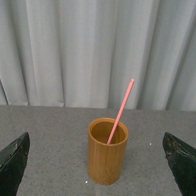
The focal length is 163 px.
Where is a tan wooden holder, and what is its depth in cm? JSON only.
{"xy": [108, 150], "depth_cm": 30.4}
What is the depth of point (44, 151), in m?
0.444
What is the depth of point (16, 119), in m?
0.563
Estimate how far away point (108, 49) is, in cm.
52.0
